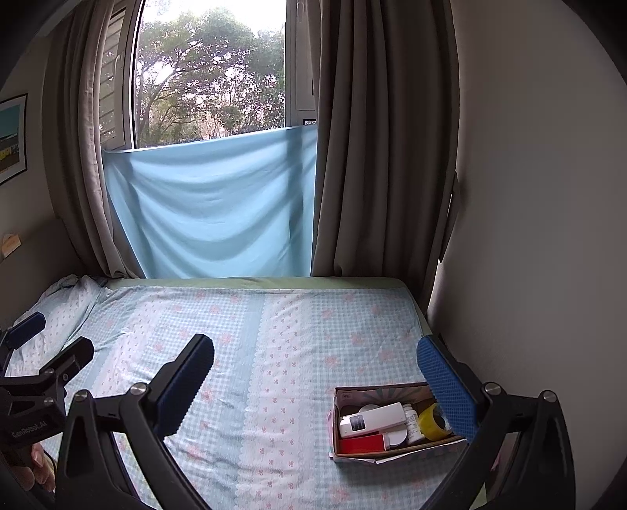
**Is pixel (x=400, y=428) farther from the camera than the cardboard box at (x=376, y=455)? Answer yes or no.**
Yes.

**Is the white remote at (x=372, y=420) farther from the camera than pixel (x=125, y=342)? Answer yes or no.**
No.

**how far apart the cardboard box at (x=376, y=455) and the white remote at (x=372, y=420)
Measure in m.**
Estimated: 0.097 metres.

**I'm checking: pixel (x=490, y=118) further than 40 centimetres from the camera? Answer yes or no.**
Yes.

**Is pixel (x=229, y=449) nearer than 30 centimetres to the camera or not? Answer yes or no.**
No.

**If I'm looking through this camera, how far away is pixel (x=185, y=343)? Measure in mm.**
That's 725 millimetres.

